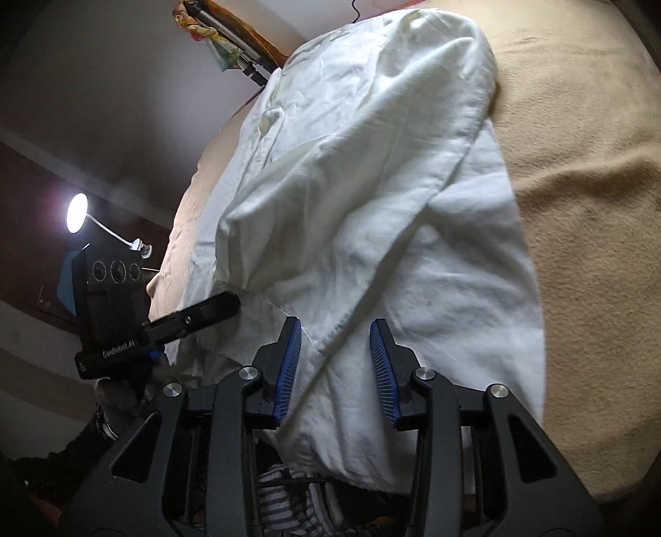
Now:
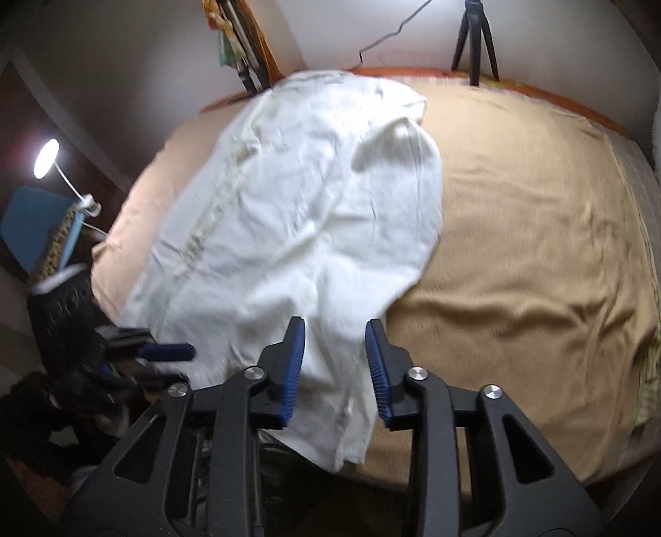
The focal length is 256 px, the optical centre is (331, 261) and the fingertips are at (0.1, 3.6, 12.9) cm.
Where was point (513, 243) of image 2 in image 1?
[609, 92]
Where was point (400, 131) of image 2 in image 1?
[417, 22]
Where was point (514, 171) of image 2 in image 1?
[562, 34]
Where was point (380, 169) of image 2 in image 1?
[415, 64]
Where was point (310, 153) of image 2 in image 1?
[338, 91]
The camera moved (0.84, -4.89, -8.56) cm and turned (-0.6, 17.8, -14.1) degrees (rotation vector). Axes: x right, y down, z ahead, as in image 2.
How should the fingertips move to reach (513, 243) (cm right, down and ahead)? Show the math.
Same point in image 1: (609, 92)
Lens distortion: too large to triangulate
Estimated depth ~ 19.3 cm
Right of the camera ~ 16.8 cm
Down from the camera ~ -1.7 cm
Offset = (right, down, depth) - fingertips = (16.8, -1.7, 19.3) - (0.1, 3.6, 12.9) = (16.7, -5.3, 6.4) cm
Would closing now pinch that exact spot? no
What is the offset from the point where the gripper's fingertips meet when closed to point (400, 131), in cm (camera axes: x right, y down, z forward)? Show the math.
Same point in image 1: (417, 22)
Lens distortion: too large to triangulate
Estimated depth ~ 24.9 cm
Right of the camera ~ 7.6 cm
Down from the camera ~ -14.4 cm
Offset = (right, down, depth) - fingertips = (7.6, -14.4, 24.9) - (0.1, 3.6, 12.9) = (7.5, -18.0, 12.0) cm
Would closing now pinch that exact spot? no
